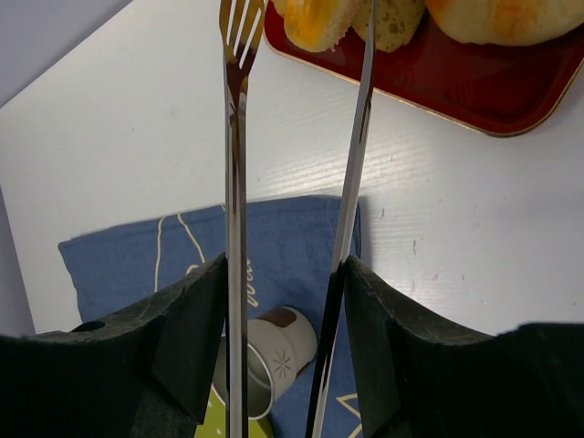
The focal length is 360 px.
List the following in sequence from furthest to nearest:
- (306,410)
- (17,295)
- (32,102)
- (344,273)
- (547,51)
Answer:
(17,295), (32,102), (306,410), (547,51), (344,273)

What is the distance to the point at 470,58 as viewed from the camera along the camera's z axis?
240 millimetres

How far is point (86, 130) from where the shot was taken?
20.69 inches

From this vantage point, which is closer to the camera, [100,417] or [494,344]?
[494,344]

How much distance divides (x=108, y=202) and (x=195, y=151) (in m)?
0.20

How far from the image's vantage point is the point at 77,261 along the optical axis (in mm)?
582

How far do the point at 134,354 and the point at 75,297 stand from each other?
0.68 metres

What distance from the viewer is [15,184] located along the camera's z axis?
2.291 ft

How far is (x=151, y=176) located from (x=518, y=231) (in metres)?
0.41

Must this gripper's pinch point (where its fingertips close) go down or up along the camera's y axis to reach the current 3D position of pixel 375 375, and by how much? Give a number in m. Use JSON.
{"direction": "down", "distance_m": 0.019}

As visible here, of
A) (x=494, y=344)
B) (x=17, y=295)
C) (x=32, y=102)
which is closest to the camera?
(x=494, y=344)

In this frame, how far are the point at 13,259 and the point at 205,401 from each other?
0.90 m

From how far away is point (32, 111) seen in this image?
61.2 centimetres

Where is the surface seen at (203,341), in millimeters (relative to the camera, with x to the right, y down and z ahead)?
(-29, 38, 108)

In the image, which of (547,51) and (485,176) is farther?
(485,176)

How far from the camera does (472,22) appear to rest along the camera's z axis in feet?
0.69

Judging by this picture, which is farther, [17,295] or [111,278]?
[17,295]

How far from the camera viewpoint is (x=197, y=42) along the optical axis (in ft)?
1.25

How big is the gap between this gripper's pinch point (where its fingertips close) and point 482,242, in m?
0.18

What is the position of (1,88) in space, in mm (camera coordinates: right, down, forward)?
(-517, -224, 616)

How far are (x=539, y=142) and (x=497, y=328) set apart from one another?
136mm

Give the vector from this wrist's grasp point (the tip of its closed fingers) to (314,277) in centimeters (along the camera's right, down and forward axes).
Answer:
(1.9, 3.8, 18.4)

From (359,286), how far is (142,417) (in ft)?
0.21

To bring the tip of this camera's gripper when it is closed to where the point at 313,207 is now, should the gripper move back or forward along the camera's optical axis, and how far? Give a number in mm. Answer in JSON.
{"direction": "forward", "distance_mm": 173}

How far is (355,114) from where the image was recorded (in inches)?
11.61

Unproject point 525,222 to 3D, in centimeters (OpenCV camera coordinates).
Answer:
(15.5, 0.3, 24.4)

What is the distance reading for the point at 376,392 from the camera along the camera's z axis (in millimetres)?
83
